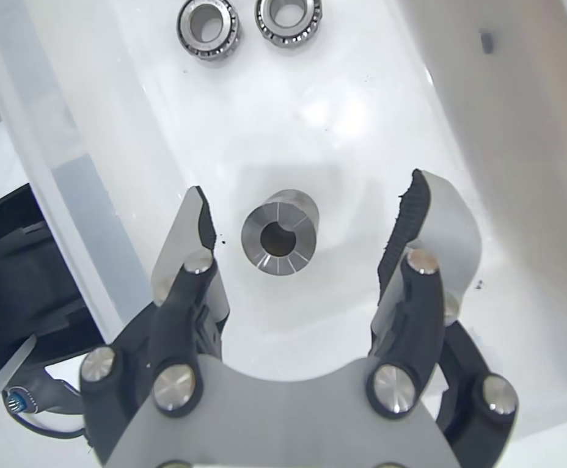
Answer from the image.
Q: What depth would a depth sensor at the camera report for the spot at pixel [425, 464]? Use centimeters. Format: JSON
A: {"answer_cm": 5.3}
Q: which one is more distant the steel sleeve at [280, 239] or the spot at pixel [328, 161]
Format: JSON
A: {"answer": "spot at pixel [328, 161]"}
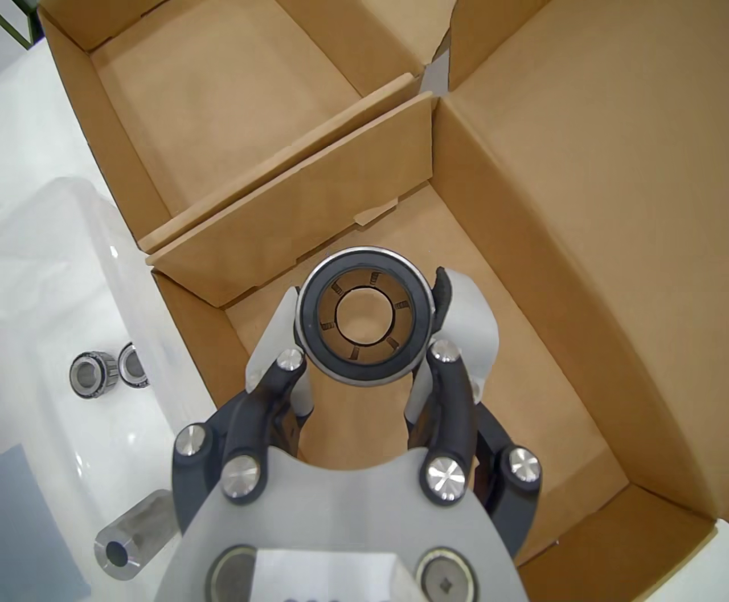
Q: What depth would a depth sensor at the camera report for the metal sleeve at [134, 540]? Use centimeters. Format: JSON
A: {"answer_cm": 15.7}
Q: which one is more distant the large bearing at [365, 317] or the spot at pixel [229, 71]
Format: JSON
A: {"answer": "spot at pixel [229, 71]"}
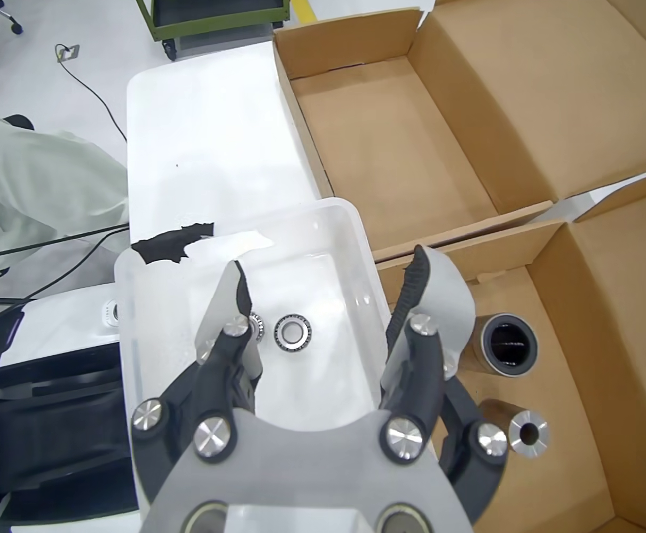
Q: What depth would a depth sensor at the camera report for the dark sleeve at [507, 344]? Use centimeters. Format: JSON
A: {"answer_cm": 21.3}
Q: which one is more distant the spot at pixel [561, 417] or the smaller silver bushing at [527, 434]
Format: JSON
A: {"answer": "spot at pixel [561, 417]"}
